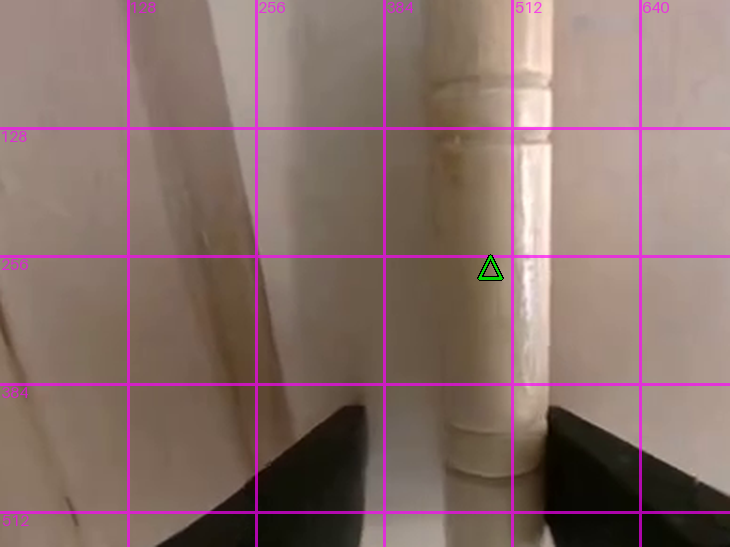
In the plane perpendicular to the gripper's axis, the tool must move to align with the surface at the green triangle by 0.00 m right and 0.03 m up.
